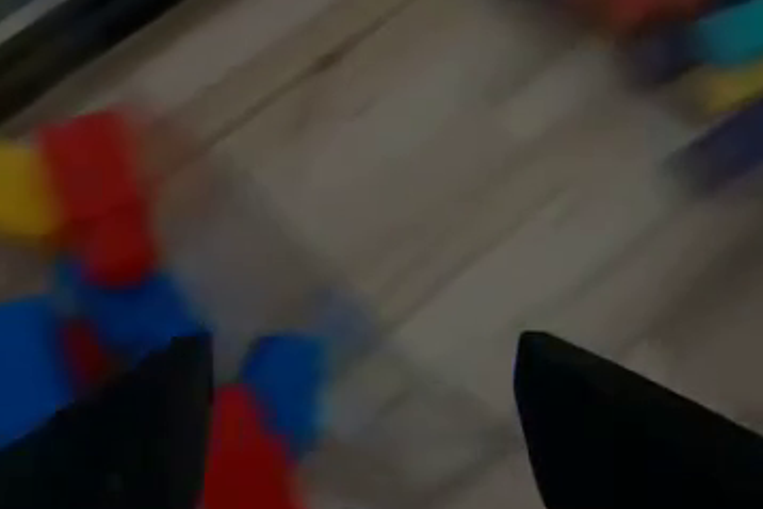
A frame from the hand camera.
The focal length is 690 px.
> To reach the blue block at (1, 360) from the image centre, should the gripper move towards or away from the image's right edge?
Away from
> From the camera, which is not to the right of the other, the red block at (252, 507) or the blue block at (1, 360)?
The blue block
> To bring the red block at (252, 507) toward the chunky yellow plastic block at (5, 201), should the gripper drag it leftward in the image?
Yes
